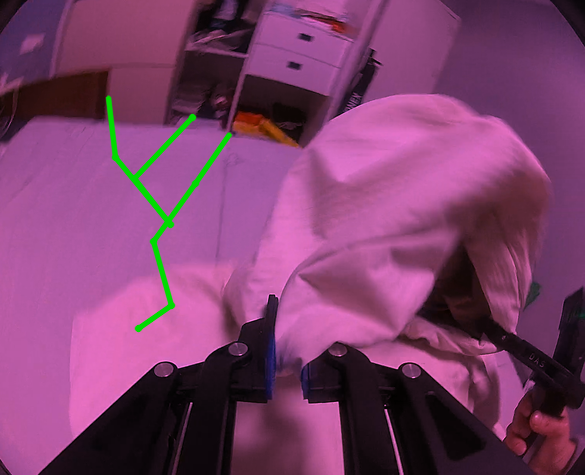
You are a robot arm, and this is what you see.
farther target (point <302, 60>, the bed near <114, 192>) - point <302, 60>
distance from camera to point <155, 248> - 30.1 centimeters
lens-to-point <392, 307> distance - 10.5 centimeters
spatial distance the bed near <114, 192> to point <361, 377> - 47.5 centimeters
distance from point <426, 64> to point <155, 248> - 230.2 centimeters
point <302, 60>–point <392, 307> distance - 136.8 centimeters
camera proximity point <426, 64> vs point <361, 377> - point <361, 377>
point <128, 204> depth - 34.4 centimeters
